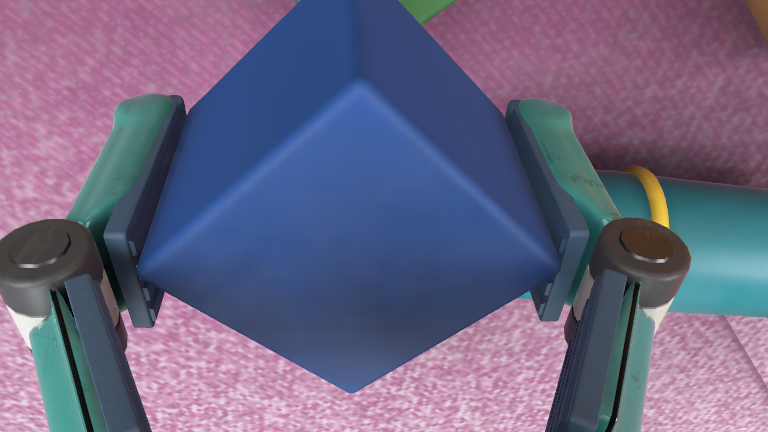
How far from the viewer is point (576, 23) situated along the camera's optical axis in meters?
0.220

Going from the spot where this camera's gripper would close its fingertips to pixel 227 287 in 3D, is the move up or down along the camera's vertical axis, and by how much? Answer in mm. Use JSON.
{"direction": "down", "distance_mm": 22}

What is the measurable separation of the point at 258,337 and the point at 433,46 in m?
0.064

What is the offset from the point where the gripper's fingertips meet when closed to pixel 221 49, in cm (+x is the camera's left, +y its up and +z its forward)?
(4.9, 4.8, 8.3)

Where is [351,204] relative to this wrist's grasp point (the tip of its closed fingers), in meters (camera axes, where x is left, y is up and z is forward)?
(-0.003, -0.009, -0.046)

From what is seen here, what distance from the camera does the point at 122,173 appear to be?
10.9 centimetres

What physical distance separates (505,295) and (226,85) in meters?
0.067

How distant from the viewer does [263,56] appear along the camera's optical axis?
11.5cm

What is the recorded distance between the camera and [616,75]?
0.235 m

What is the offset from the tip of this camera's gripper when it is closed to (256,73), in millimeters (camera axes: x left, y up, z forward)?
(15, 15, -24)

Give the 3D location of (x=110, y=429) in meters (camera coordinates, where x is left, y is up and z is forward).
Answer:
(0.033, -0.025, 0.074)

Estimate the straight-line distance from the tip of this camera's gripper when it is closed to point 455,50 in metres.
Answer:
0.106

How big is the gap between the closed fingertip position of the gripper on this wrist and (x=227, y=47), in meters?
0.106

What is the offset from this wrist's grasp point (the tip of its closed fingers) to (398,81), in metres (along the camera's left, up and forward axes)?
(-0.010, 0.008, -0.047)

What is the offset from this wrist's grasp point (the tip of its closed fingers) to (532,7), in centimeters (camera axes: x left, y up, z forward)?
(-5.9, 6.1, 7.9)

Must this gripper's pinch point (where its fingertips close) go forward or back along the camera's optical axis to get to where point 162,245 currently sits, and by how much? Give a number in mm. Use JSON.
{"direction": "back", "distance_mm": 41}

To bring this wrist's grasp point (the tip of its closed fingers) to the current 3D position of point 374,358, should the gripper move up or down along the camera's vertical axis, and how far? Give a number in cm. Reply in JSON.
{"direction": "down", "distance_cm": 3.7}

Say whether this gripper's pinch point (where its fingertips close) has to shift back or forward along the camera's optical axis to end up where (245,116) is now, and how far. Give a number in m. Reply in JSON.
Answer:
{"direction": "back", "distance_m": 0.034}

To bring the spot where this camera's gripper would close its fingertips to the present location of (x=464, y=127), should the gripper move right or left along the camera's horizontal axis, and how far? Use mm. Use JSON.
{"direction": "right", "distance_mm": 21}

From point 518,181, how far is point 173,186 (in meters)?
0.061
